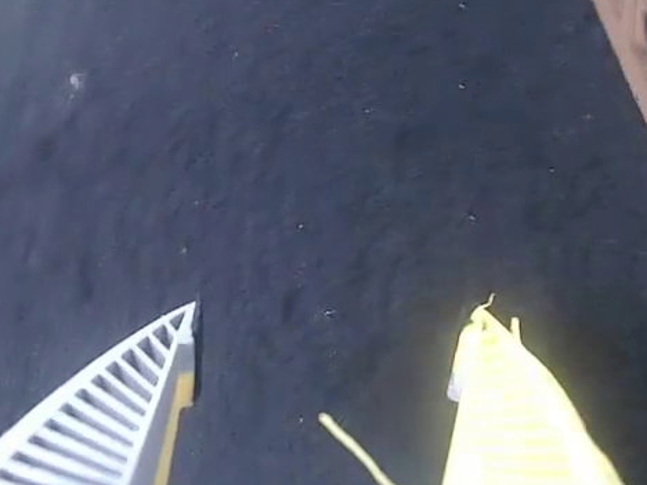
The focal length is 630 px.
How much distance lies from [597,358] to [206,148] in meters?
0.15

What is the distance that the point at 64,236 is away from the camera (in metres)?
0.24

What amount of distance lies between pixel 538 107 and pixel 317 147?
7.2cm

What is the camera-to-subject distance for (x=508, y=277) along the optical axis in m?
0.18

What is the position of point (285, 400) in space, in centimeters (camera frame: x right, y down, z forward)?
(-1.1, 4.6, 18.6)

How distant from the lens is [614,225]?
0.18 metres

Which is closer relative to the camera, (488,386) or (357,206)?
(488,386)

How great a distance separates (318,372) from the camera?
0.612ft

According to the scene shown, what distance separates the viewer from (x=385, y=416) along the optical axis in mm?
175

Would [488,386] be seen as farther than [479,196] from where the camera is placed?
No

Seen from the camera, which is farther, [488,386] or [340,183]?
[340,183]

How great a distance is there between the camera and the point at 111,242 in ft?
0.77

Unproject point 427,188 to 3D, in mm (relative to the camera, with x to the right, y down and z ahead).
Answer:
(33, -17, 202)

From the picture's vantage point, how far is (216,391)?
194 mm

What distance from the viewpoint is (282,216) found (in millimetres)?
215

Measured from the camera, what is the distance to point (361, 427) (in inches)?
6.93

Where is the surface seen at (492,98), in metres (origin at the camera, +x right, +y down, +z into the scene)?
(0.054, -0.047, 0.209)

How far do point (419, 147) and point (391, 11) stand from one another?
2.52 inches

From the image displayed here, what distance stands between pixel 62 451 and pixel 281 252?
125mm

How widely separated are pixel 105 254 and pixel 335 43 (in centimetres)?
12.0

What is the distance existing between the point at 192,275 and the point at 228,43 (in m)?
0.11
